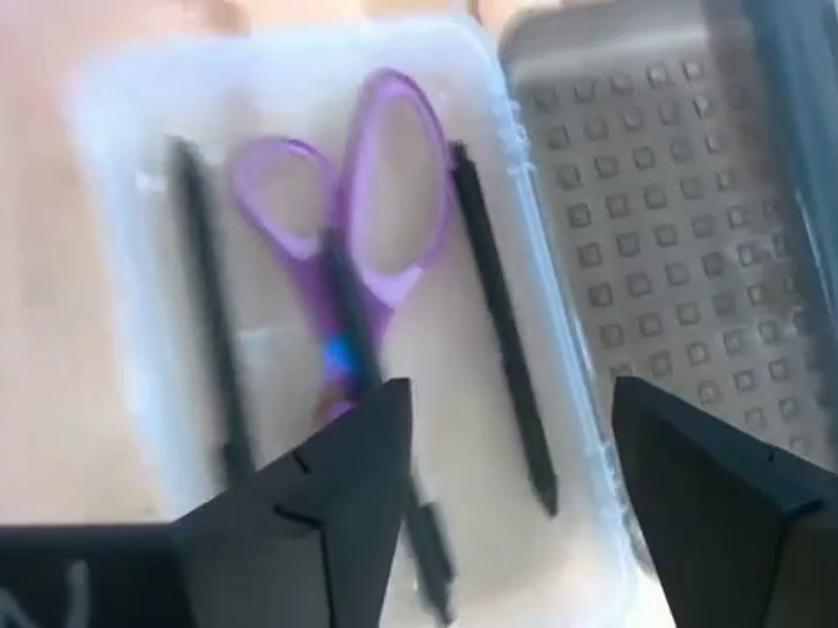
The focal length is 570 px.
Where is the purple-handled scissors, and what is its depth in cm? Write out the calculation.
Pixel: (388, 88)
Endpoints: (288, 270), (455, 206)
Size in the image = sqrt((455 - 288)^2 + (270 - 206)^2) = 179 px
Physical size: about 6.6 cm
Distance from the camera = focal length * physical size / size in the image = 570 * 6.6 / 179 = 21.0 cm
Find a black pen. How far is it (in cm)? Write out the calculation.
Pixel: (465, 175)
Endpoints: (456, 144), (552, 515)
Size in the image = sqrt((552 - 456)^2 + (515 - 144)^2) = 383 px
Physical size: about 14.8 cm
Distance from the camera = focal length * physical size / size in the image = 570 * 14.8 / 383 = 22.0 cm
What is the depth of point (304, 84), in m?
0.211
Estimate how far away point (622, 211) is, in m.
0.235
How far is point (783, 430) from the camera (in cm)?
24.4
